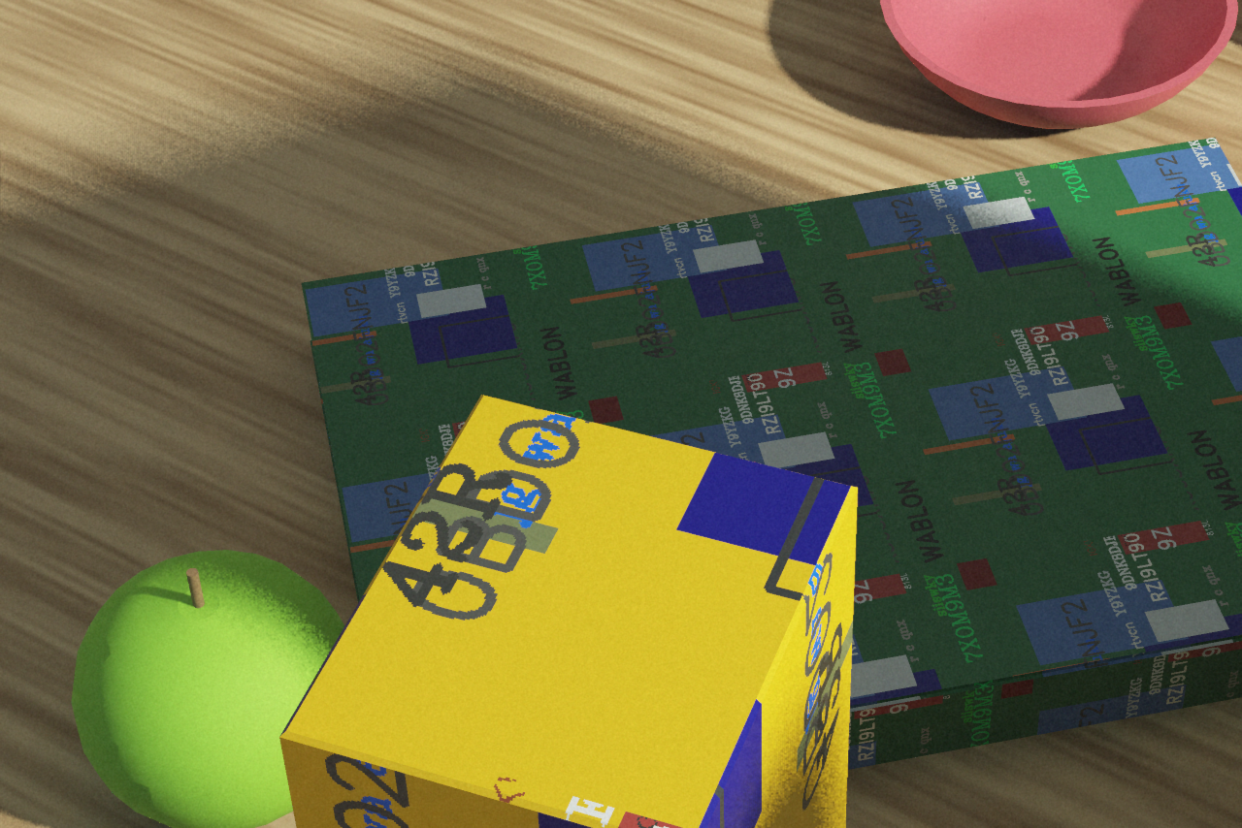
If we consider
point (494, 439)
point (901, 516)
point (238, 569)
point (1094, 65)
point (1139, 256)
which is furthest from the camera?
point (1094, 65)

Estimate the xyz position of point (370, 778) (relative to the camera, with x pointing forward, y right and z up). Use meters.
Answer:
(0.393, -0.035, -0.051)

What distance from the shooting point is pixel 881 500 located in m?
0.676

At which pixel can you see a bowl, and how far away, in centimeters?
[1062,53], 82.5 centimeters

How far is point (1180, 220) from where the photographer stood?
2.440 ft

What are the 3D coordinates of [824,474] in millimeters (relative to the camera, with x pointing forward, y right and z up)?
(682, 49, -15)

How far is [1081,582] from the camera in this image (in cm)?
65.5

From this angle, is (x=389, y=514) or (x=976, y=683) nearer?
(x=976, y=683)

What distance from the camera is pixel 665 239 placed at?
74.5 centimetres

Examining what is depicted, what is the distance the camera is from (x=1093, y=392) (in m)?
0.699

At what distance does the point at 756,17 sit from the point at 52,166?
212 millimetres

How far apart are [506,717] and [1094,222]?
1.274 ft

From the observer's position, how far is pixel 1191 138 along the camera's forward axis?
0.802 metres

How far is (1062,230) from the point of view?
74.3cm

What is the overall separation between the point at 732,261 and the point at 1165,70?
158mm

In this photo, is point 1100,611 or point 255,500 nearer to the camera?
point 1100,611

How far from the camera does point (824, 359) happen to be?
0.711 m

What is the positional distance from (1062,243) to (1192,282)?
36 mm
